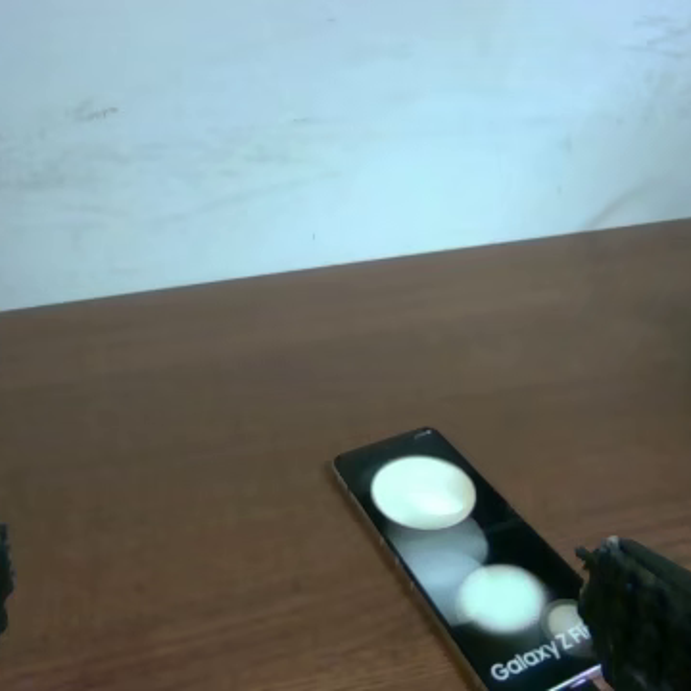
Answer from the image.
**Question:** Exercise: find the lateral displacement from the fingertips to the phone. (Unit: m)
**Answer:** right by 0.085

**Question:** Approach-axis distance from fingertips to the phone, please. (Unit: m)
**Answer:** 0.139

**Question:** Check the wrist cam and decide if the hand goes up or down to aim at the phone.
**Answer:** down

